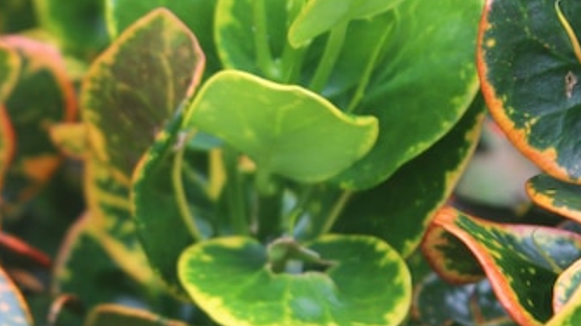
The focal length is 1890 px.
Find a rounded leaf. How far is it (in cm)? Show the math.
Position in the image: (295, 293)
Edges: (180, 279), (409, 295)
Size in the image = √((409 - 180)² + (295 - 279)²) = 230 px
True size ≈ 6.1 cm
Distance = focal length · true size / size in the image = 1890 · 6.1 / 230 = 50.1 cm
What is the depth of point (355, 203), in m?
0.536
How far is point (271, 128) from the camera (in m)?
0.483
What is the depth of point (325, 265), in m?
0.525
